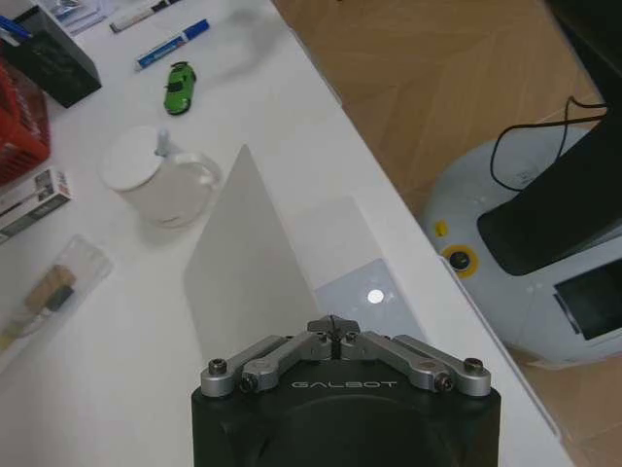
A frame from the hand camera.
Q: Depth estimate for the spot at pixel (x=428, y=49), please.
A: 144.3 cm
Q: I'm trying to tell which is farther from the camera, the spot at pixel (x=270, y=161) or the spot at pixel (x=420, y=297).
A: the spot at pixel (x=270, y=161)
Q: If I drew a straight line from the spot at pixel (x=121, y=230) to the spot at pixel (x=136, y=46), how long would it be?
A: 35.4 cm
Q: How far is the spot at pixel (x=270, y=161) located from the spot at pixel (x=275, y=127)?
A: 5.3 cm
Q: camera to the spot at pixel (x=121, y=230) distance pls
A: 50.1 cm
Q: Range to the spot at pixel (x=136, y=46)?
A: 64.8 cm
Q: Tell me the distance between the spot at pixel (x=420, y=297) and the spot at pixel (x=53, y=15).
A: 80.2 cm
